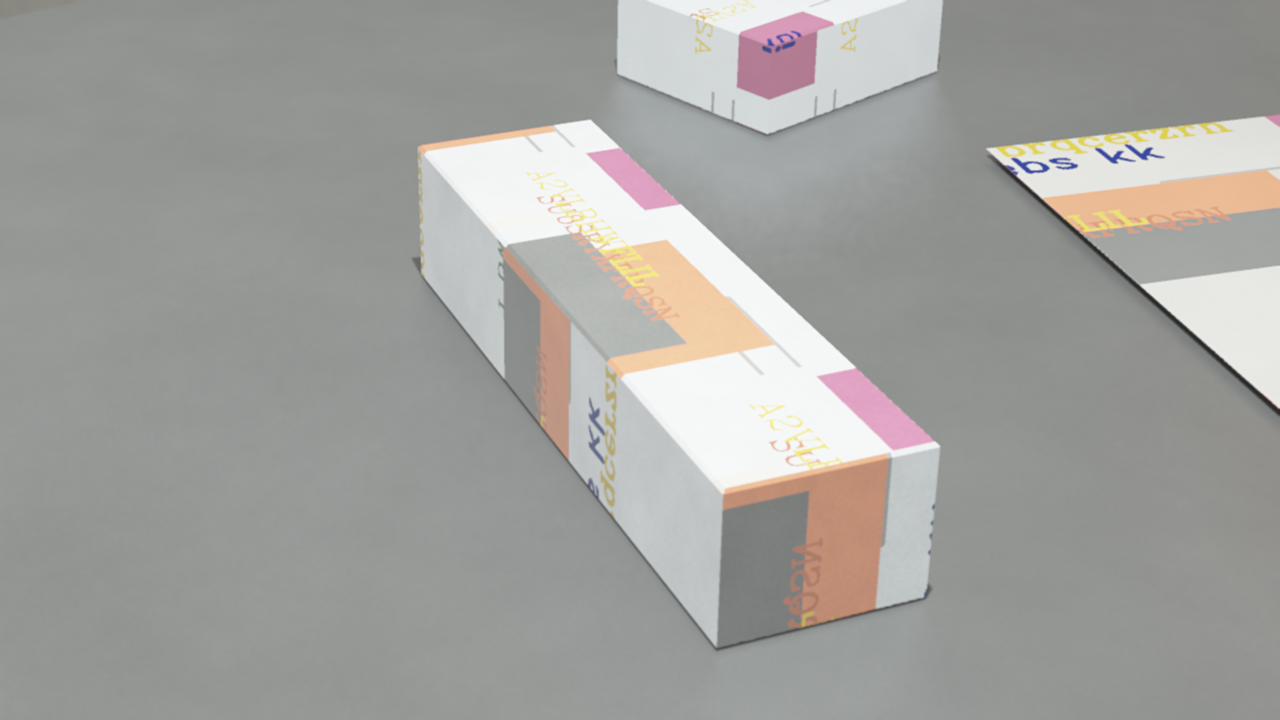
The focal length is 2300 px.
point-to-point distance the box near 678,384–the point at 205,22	34 centimeters.
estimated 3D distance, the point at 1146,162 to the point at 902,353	14 centimeters.
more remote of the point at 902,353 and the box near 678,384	The point at 902,353.
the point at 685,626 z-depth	46 centimeters.
